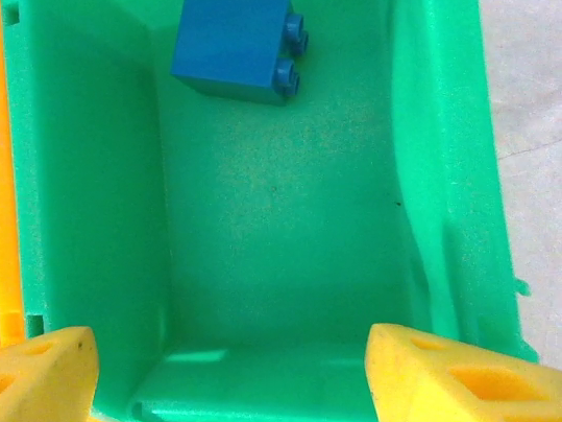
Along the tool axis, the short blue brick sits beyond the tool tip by 8.0 cm.
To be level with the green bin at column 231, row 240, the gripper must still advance 7.9 cm.
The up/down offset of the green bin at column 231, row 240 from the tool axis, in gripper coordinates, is 2.2 cm down.
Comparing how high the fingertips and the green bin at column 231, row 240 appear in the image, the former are lower.
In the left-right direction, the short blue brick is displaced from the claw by 0.4 cm right.
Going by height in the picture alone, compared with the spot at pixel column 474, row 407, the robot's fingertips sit higher.
